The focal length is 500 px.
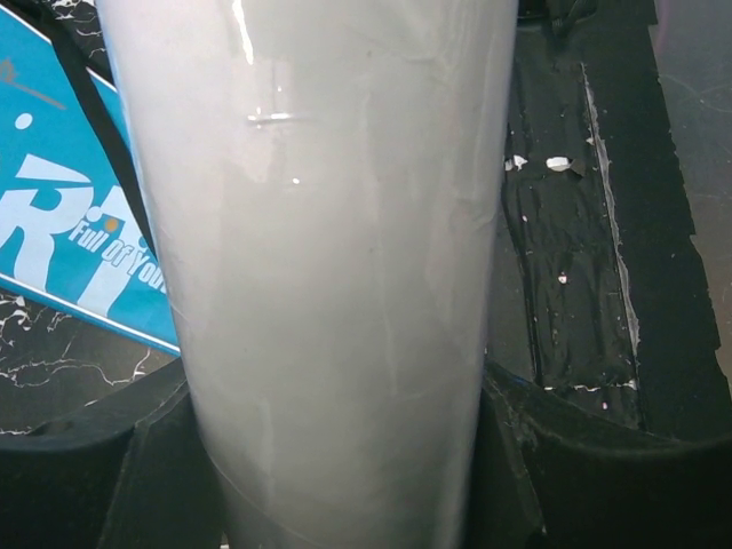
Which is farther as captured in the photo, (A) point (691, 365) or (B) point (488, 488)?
(A) point (691, 365)

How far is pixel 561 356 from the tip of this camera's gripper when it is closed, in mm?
247

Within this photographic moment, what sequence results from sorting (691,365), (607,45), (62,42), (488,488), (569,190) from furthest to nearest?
(62,42) > (607,45) > (569,190) > (691,365) > (488,488)

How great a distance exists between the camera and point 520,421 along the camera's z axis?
91 mm

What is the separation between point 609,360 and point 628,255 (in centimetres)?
7.7

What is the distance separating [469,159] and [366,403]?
3.9 cm

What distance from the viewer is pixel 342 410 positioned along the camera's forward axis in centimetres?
7.5

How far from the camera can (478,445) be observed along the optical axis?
9.8cm

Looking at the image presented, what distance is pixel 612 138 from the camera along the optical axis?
38.2 cm

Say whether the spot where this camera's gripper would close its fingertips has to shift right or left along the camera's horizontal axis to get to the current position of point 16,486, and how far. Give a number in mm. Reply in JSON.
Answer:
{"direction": "left", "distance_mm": 42}

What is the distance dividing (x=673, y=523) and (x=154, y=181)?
0.084 meters

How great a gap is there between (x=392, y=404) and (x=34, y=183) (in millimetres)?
440

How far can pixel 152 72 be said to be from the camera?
64mm

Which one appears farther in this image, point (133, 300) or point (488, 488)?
point (133, 300)

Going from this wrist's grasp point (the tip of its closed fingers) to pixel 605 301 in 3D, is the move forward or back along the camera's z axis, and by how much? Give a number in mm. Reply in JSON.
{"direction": "forward", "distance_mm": 203}

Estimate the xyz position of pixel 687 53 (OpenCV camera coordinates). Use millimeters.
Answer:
(253, -174, 397)

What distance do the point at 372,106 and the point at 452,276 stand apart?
0.028 metres

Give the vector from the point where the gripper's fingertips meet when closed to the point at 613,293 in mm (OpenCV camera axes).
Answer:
(181, -6, 204)

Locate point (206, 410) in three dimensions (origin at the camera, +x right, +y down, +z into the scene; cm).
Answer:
(-2.7, 2.3, 8.3)

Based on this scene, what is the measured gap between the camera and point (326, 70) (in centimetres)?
6.1

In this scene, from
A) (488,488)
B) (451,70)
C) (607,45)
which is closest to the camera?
(451,70)

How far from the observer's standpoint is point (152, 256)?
37.6 cm

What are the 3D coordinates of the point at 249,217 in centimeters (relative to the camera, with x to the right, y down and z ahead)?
(-1.6, -0.8, 6.6)

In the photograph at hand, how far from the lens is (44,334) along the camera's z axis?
1.241 ft

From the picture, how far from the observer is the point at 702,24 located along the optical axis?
40.3 cm

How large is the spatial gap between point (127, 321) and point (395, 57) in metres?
0.350

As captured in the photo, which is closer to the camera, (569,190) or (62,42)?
(569,190)
